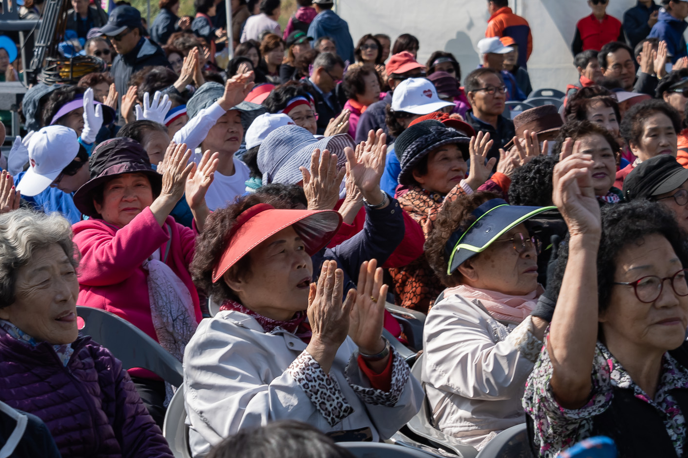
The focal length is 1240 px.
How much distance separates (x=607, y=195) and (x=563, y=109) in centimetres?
240

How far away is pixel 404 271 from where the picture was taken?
16.2ft

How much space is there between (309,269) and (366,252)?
137 cm

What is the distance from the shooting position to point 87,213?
188 inches

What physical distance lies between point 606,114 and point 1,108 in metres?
4.98

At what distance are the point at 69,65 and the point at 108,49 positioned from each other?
2.17 meters

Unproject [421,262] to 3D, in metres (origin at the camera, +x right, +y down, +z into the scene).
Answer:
(0.31, 0.13, 4.96)

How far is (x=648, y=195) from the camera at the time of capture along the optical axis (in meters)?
4.84

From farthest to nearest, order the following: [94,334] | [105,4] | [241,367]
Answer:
1. [105,4]
2. [94,334]
3. [241,367]

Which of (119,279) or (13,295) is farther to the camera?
(119,279)

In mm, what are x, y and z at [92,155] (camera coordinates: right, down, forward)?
(-1037, -305, 5048)

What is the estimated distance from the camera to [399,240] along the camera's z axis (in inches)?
184

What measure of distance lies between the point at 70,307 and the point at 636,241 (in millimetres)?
1370

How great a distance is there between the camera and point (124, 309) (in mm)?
4335

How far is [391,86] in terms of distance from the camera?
10525mm

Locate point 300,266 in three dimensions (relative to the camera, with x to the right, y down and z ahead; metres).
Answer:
(-0.12, 0.10, 3.30)

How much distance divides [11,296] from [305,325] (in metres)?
0.81

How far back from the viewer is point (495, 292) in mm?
3647

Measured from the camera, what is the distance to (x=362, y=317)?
308 centimetres

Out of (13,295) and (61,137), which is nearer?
(13,295)

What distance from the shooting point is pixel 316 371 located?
302 cm

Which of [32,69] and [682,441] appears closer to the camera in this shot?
[682,441]

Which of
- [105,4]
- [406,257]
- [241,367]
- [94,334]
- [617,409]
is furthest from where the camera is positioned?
[105,4]
